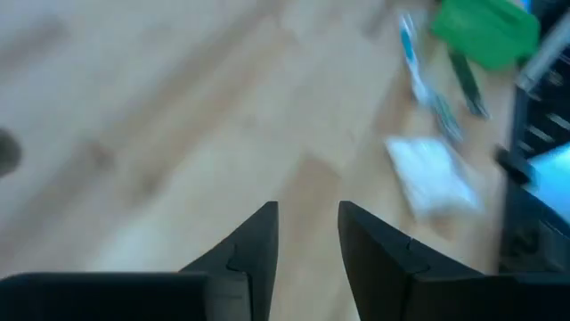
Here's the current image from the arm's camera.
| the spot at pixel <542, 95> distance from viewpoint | 54.8 centimeters. |
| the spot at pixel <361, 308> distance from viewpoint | 8.3 centimeters. |
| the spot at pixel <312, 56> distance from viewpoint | 36.8 centimeters. |
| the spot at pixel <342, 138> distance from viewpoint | 32.3 centimeters. |
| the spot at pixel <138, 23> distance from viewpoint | 31.7 centimeters. |
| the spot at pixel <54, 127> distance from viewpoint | 24.5 centimeters. |
